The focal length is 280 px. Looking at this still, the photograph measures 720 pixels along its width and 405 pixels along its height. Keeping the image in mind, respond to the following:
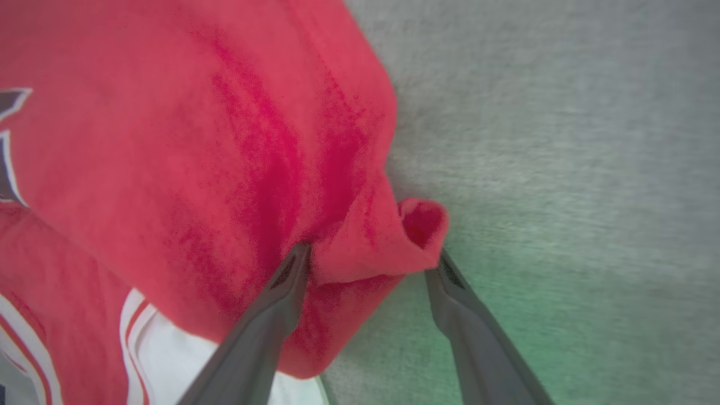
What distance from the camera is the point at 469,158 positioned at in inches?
3.75

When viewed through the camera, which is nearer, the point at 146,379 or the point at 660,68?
the point at 660,68

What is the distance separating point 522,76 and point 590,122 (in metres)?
0.026

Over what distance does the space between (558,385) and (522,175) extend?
0.072 metres

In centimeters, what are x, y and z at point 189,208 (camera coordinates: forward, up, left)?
(10.9, -0.3, 6.7)

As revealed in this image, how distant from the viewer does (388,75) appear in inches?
3.97

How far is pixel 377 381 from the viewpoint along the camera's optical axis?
0.350 ft

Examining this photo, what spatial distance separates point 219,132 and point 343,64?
5.6 centimetres

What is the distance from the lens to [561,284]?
0.296 ft

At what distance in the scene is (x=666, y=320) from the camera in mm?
83

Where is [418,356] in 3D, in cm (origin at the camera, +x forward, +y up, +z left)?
(10.2, -5.7, -2.2)

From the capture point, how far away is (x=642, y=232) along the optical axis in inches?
3.31

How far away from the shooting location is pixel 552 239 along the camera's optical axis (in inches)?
3.56

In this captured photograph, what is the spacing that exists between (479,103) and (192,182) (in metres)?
0.111

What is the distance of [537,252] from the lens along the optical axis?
9.2 cm

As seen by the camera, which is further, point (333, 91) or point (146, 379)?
point (146, 379)

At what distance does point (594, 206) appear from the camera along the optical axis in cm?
8.7

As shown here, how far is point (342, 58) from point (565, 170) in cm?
8.4

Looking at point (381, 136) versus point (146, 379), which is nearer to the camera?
point (381, 136)

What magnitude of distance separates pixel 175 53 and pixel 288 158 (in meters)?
0.068

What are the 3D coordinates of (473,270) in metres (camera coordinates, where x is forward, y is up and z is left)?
(0.096, -0.024, -0.039)
